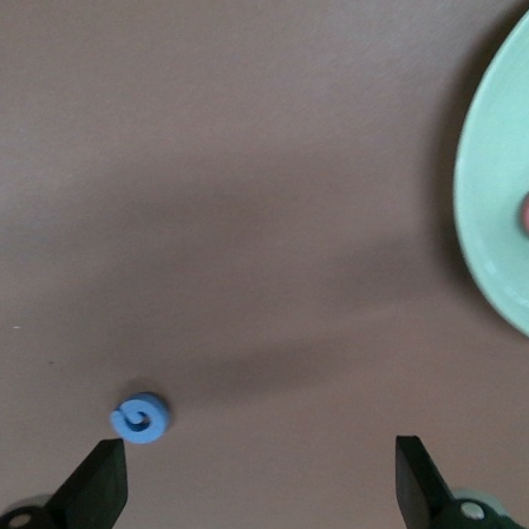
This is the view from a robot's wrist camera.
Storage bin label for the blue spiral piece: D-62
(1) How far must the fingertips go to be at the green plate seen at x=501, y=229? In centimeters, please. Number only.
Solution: 16.4
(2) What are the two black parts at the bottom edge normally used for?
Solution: Gripping and picking up objects
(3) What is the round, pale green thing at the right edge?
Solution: It looks like a plate or shallow dish, only partly in view.
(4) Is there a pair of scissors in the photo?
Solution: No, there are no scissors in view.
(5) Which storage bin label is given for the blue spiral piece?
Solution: D-62
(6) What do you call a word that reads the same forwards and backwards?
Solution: A word that reads the same both ways is called a palindrome.
